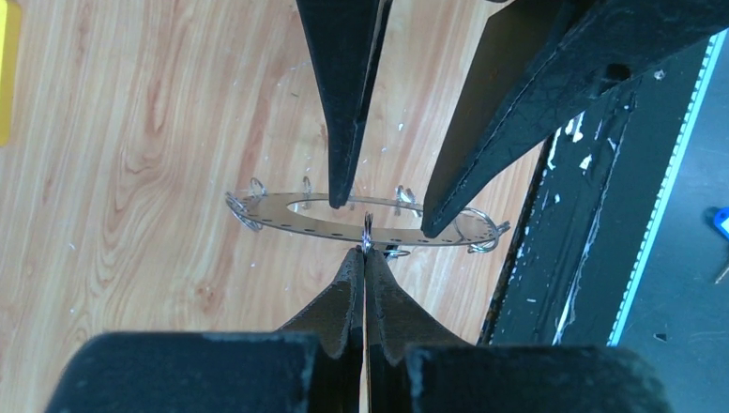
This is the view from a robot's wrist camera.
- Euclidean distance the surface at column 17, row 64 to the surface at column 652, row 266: 64.0 centimeters
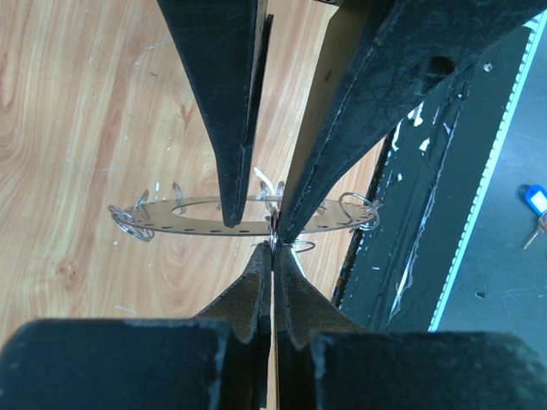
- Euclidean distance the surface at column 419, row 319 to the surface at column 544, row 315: 17.6 centimeters
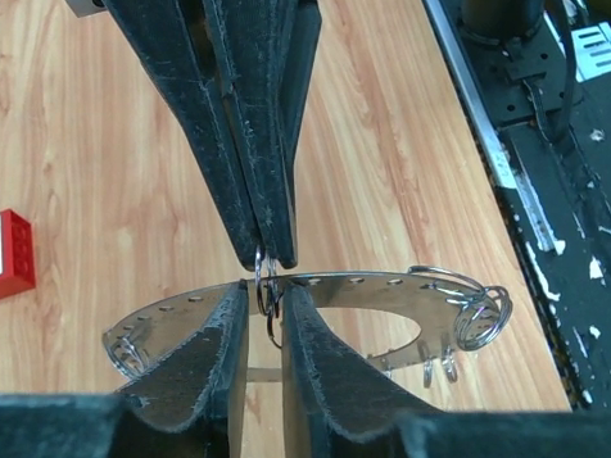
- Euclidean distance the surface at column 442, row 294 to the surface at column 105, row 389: 30.7 centimeters
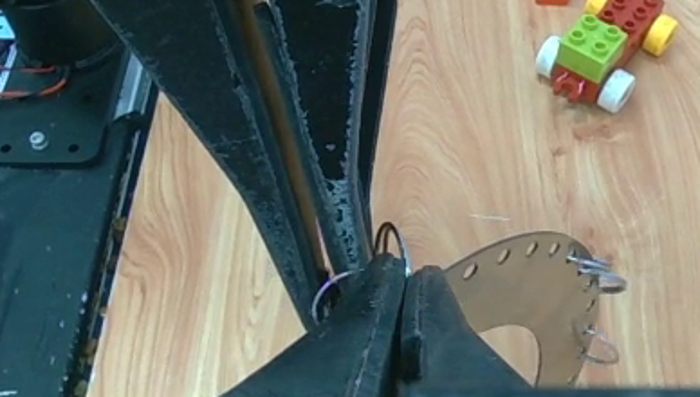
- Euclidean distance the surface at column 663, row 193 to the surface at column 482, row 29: 17.3 centimeters
